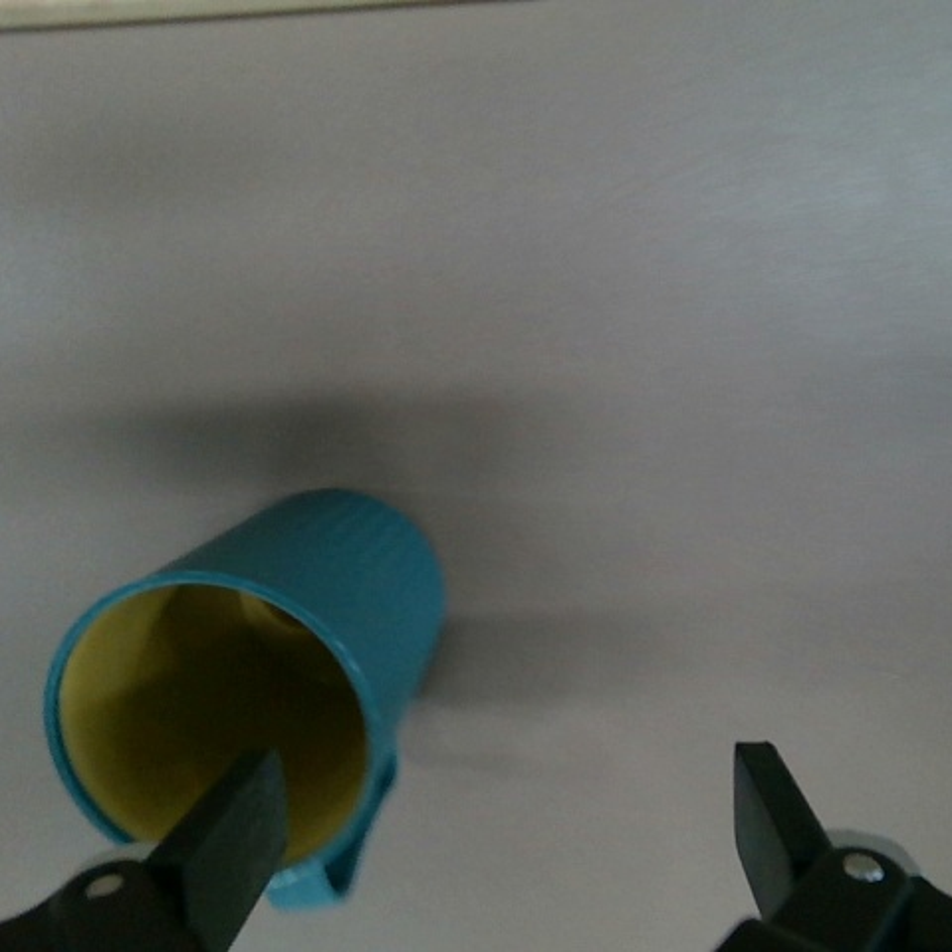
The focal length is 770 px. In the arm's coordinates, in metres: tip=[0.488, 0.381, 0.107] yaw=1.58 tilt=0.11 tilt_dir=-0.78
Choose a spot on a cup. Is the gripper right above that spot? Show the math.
Cup: at (284, 635)
Spot straight below the gripper: (548, 599)
Error right in the image: about -0.088 m
Error up in the image: about -0.010 m
Image right, in the arm's axes = (cos(yaw), sin(yaw)) = (cos(1.58), sin(1.58)) = (-0.009, 1.000)
Image up, in the arm's axes = (-sin(yaw), cos(yaw)) = (-1.000, -0.009)
Move = error right * image right + error up * image up = -0.088 * (-0.009, 1.000) + (-0.010) * (-1.000, -0.009) = (0.011, -0.088) m
Target = tip + move = (0.488, 0.381) + (0.011, -0.088) = (0.499, 0.293) m
Length of the move = sqrt(0.011^2 + (-0.088)^2) = 0.089 m
Lined up (within 0.02 m)? 0.089 >= 0.02, so no
